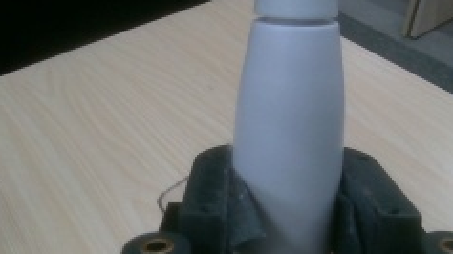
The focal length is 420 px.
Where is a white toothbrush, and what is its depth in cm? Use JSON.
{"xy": [287, 159], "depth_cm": 8.4}
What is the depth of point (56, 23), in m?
0.636
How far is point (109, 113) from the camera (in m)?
0.455
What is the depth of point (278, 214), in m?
0.088
